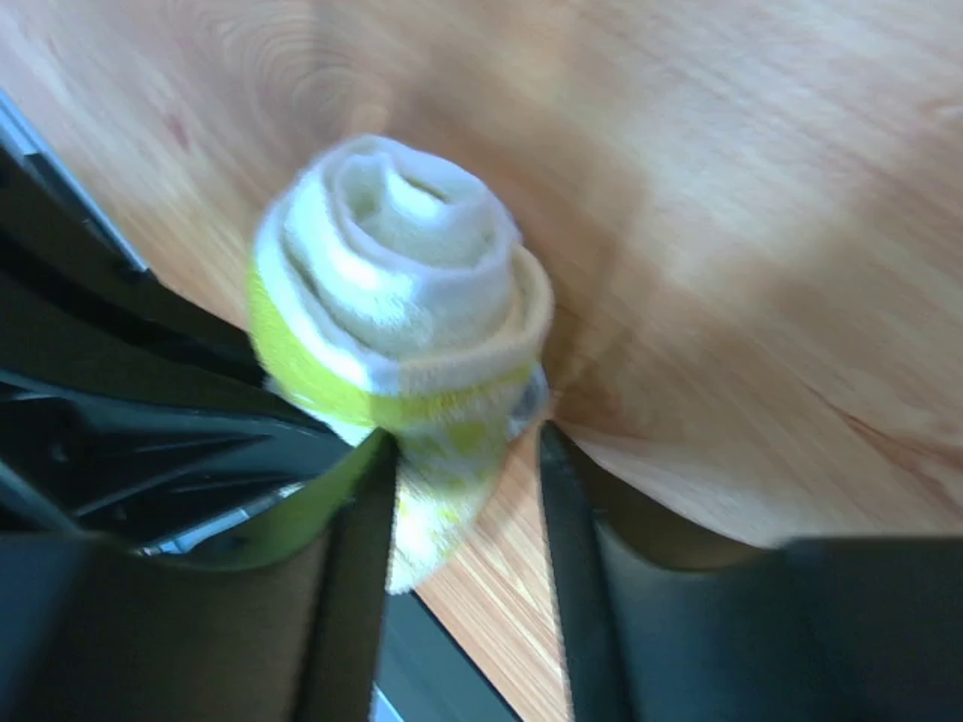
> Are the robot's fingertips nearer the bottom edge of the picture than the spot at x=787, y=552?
no
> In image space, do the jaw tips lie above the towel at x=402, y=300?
no
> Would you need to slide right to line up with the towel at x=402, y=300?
no
